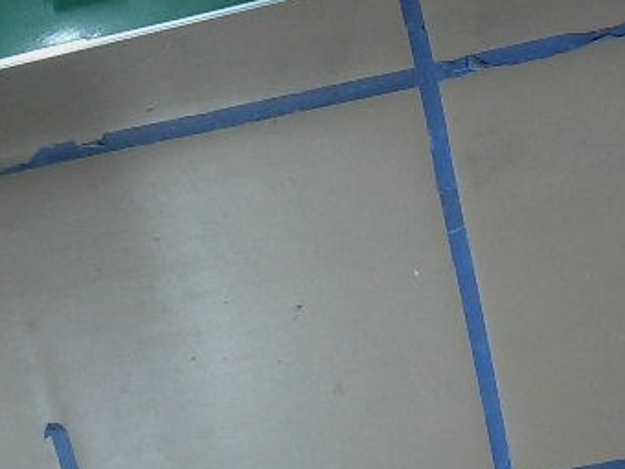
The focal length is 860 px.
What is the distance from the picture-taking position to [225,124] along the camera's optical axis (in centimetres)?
45.8

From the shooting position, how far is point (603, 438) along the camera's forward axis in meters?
0.47

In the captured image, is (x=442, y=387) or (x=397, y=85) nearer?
(x=397, y=85)

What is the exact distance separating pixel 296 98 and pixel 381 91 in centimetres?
4.5

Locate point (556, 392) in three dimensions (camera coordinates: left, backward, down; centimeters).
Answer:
(-13.6, -46.9, 8.9)

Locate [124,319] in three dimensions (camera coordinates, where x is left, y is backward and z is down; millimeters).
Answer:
(104, -489, 47)

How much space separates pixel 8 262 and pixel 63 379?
0.239 feet

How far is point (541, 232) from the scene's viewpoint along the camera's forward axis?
0.45 meters

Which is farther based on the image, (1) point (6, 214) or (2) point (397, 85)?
(1) point (6, 214)

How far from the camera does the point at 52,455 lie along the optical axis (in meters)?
0.51

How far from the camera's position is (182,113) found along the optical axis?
460 mm

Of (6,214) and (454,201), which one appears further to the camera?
(6,214)

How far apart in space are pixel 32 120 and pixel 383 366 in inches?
9.10

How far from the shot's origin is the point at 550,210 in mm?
447

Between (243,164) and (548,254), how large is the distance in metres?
0.17

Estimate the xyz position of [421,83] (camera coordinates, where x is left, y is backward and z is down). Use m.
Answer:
(-0.057, -0.441, -0.079)

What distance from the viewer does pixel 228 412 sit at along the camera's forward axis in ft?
1.62

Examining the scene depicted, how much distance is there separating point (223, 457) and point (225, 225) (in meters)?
0.14

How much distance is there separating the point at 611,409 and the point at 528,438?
1.94 inches

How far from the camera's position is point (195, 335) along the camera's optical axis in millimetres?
487

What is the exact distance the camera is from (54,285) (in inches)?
19.29
